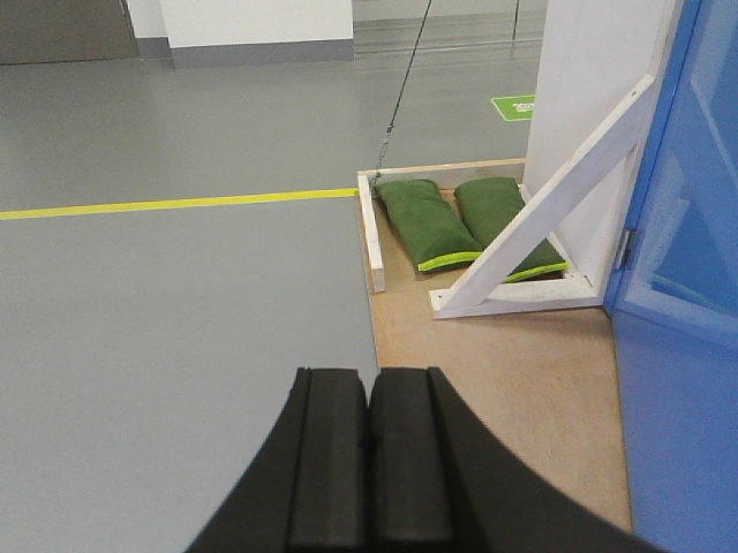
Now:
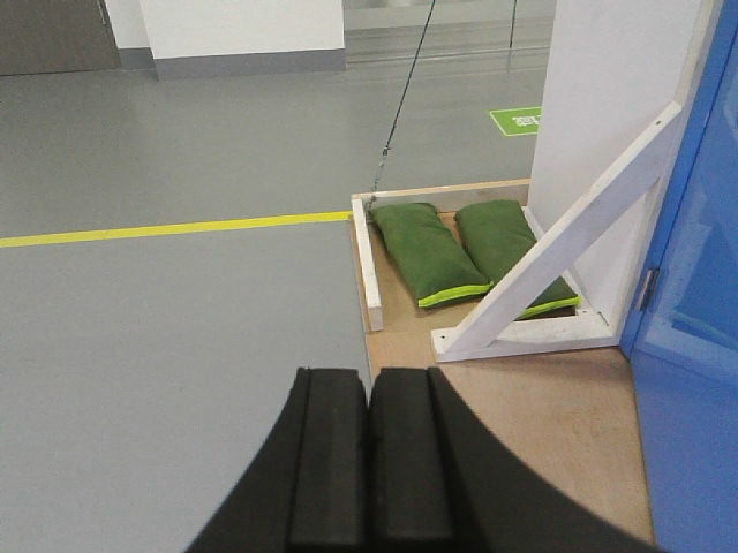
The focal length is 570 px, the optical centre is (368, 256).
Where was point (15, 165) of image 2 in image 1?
[39, 145]
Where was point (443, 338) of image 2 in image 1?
[439, 297]
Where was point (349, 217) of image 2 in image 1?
[356, 193]
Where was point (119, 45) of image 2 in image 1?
[137, 35]
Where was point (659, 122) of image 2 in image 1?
[634, 93]
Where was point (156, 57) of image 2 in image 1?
[173, 46]
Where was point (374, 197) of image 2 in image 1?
[378, 174]
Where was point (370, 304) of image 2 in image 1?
[374, 267]
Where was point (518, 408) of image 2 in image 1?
[506, 358]
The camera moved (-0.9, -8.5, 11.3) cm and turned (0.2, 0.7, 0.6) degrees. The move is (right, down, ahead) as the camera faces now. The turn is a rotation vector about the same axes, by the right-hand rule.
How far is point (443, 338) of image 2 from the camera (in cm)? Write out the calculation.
Match in image 1: (439, 297)
Lens distortion: small
Without the rotation = (439, 297) rotated by (-0.2, -0.7, -0.6) degrees = (432, 298)
Parallax in y = 298 - 338 = -40 px
Pixels from centre = 298 - 256 = 42 px
Depth = (focal length · move down - pixels from centre · move ahead) / parallax = (570 · (-8.5) - 42 · 11.3) / (-40) = (-4845 - 474.6) / (-40) = -5319.6 / (-40) = 133.0 cm
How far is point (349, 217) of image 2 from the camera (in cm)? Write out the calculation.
Match in image 1: (356, 193)
Lens distortion: small
Without the rotation = (356, 193) rotated by (-0.2, -0.7, -0.6) degrees = (348, 195)
Parallax in y = 195 - 217 = -22 px
Pixels from centre = 195 - 256 = -61 px
Depth = (focal length · move down - pixels from centre · move ahead) / parallax = (570 · (-8.5) - (-61) · 11.3) / (-22) = (-4845 - (-689.3)) / (-22) = -4155.7 / (-22) = 188.9 cm
